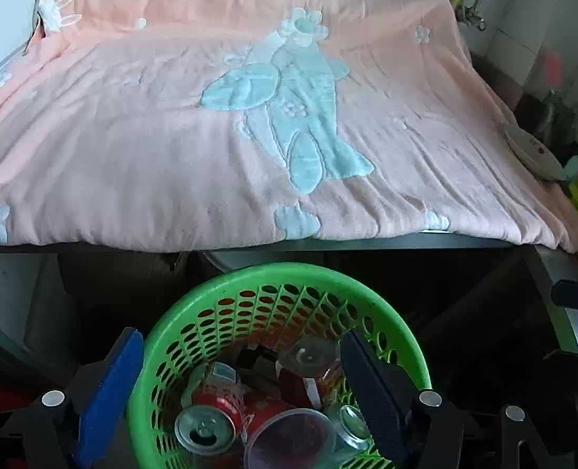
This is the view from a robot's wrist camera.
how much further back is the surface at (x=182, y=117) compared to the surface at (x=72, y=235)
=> My estimate is 5.1 inches.
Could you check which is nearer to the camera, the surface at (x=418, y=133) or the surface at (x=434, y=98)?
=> The closer one is the surface at (x=418, y=133).
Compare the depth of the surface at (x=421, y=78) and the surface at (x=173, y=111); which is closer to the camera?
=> The surface at (x=173, y=111) is closer.
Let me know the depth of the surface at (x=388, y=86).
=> The camera is 21.2 inches from the surface at (x=388, y=86).
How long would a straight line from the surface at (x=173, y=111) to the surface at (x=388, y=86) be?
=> Roughly 15.8 inches.
